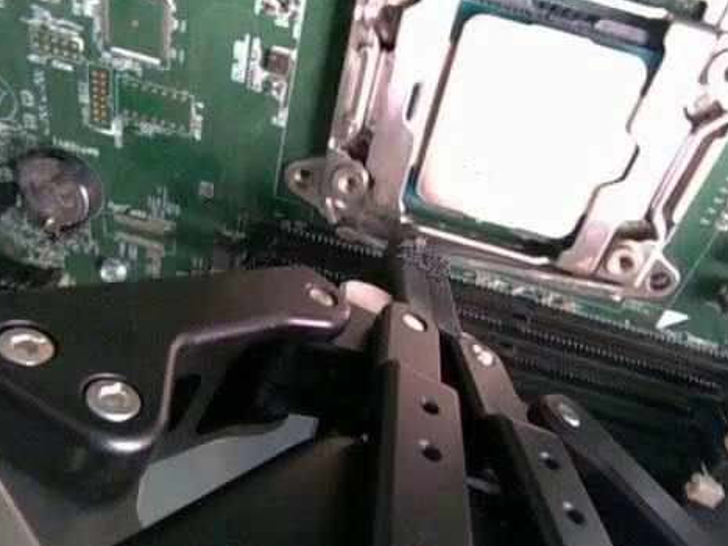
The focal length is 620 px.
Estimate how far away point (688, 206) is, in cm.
14.4
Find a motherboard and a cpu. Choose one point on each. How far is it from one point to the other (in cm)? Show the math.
Motherboard: at (178, 119), depth ≈ 15.5 cm
Cpu: at (535, 124), depth ≈ 13.2 cm
Difference across the image ≈ 8.4 cm
Depth difference = 15.5 - 13.2 = 2.3 cm
Straight-line distance = √(difference across the image² + depth difference²) = √(8.4² + 2.3²) = 8.7 cm
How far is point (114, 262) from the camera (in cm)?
18.4
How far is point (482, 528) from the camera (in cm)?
8.4
